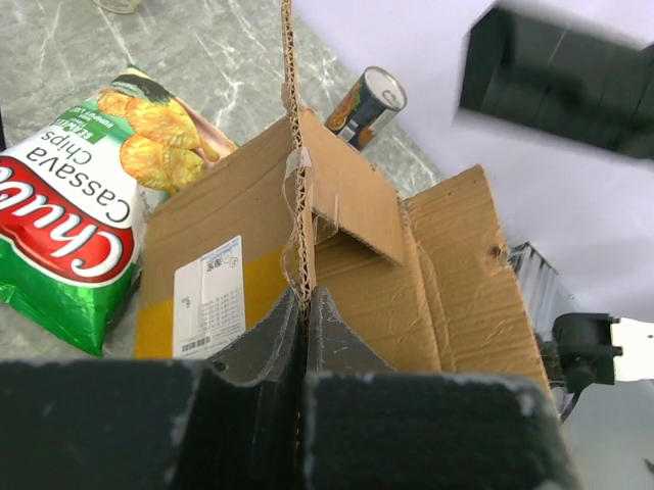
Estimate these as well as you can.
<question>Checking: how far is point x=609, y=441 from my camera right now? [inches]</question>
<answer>Around 25.6 inches</answer>
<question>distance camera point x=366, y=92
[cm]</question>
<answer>Around 53.3 centimeters</answer>
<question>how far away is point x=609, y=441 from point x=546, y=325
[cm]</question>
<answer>Around 20.5 centimeters</answer>
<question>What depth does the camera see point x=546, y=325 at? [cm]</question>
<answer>Around 69.6 centimeters</answer>
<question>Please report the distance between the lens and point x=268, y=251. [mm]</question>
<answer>Around 205 millimeters</answer>
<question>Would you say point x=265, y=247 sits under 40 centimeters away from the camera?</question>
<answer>Yes</answer>
